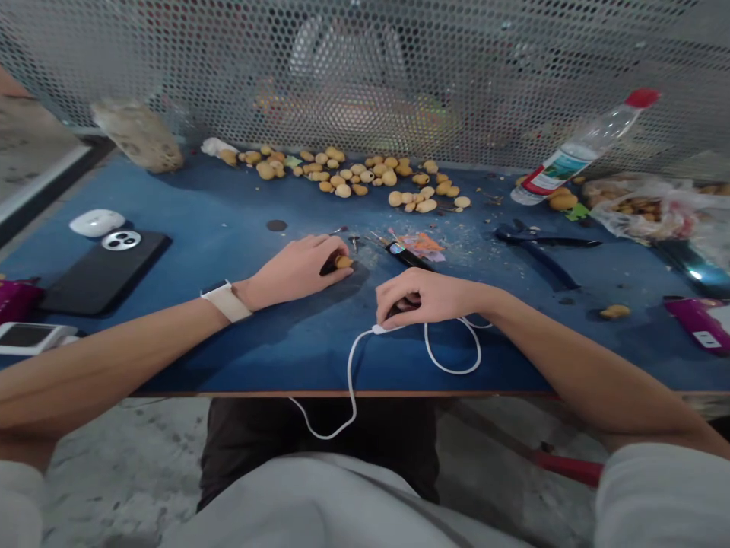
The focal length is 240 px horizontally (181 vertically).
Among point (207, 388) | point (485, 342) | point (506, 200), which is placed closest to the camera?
point (207, 388)

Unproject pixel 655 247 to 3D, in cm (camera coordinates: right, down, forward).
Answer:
(56.0, -6.8, 49.8)

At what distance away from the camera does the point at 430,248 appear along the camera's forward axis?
40.2cm

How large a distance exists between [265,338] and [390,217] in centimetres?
33.0

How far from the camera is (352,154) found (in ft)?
1.670

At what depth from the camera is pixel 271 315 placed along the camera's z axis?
0.956ft

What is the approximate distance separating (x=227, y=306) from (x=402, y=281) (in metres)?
0.194

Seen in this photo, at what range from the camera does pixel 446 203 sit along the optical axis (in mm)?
480

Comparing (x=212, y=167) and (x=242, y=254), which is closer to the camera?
(x=242, y=254)

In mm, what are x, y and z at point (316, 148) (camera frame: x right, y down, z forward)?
(-103, -348, 494)

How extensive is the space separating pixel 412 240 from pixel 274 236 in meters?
0.224

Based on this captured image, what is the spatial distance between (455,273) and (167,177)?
55.8 cm

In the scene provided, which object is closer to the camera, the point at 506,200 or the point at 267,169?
the point at 267,169

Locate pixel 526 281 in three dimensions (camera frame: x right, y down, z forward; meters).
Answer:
(0.257, 0.016, 0.396)

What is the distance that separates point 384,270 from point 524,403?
3.896 ft

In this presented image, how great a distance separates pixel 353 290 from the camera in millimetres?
331

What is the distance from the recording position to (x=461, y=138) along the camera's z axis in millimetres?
538

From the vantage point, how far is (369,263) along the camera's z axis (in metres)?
0.364

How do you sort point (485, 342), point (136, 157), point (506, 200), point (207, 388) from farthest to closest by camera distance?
point (506, 200), point (136, 157), point (485, 342), point (207, 388)

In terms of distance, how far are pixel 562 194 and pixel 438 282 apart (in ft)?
1.499

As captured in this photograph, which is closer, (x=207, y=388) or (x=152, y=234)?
(x=207, y=388)

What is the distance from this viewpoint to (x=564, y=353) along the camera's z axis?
253 mm

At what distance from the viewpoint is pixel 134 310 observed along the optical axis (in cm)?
26.9
